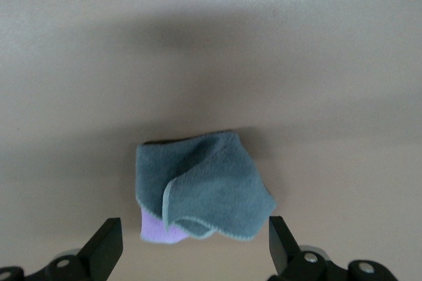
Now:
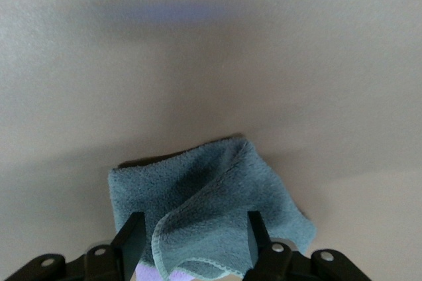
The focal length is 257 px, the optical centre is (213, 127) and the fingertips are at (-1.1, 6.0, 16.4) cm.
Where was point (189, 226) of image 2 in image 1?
[190, 186]
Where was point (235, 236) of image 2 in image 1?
[219, 199]
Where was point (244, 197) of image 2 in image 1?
[228, 169]
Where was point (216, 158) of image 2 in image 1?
[212, 143]
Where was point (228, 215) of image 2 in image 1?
[217, 181]
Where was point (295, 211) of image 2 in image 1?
[261, 185]
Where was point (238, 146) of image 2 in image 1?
[228, 136]
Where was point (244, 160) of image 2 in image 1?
[231, 145]
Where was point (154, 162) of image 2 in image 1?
[170, 142]
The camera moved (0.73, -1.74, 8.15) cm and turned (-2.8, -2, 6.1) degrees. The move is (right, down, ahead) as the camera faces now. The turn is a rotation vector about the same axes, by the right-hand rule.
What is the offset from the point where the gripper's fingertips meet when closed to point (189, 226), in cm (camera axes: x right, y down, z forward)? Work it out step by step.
Match in image 1: (190, 186)
Lens distortion: small
With the camera's turn undone = (190, 186) rotated by (2.8, 2, -6.1) degrees = (205, 174)
Disparity in y = 174 − 226 = -52 px
Pixels from centre = 174 − 127 = 47 px
Depth = (focal length × move down − pixels from centre × move ahead) / disparity = (257 × (-1.74) − 47 × 8.15) / (-52) = (-447.18 − 383.05) / (-52) = -830.23 / (-52) = 16.0 cm
Right of the camera = (x − centre x) × depth / focal length = (189 − 213) × 16.0 / 257 = -1.5 cm
Down from the camera = (y − centre y) × depth / focal length = (226 − 127) × 16.0 / 257 = 6.2 cm
From the fingertips = (right, down, depth) − fingertips = (-1.5, 6.2, 16.0) − (-1.1, 6.0, 16.4) = (-0.4, 0.2, -0.4) cm
Would the fingertips close on that exact spot? yes
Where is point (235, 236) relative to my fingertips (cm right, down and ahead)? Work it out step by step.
Match in image 1: (219, 199)
Lens distortion: small
With the camera's turn undone = (219, 199) rotated by (2.8, 2, -6.1) degrees = (235, 184)
Disparity in y = 184 − 236 = -52 px
Pixels from centre = 184 − 127 = 57 px
Depth = (focal length × move down − pixels from centre × move ahead) / disparity = (257 × (-1.74) − 57 × 8.15) / (-52) = (-447.18 − 464.55) / (-52) = -911.73 / (-52) = 17.5 cm
Right of the camera = (x − centre x) × depth / focal length = (235 − 213) × 17.5 / 257 = 1.5 cm
Down from the camera = (y − centre y) × depth / focal length = (236 − 127) × 17.5 / 257 = 7.4 cm
From the fingertips = (right, down, depth) − fingertips = (1.5, 7.4, 17.5) − (-1.1, 6.0, 16.4) = (2.6, 1.4, 1.1) cm
Would the fingertips close on that exact spot? maybe
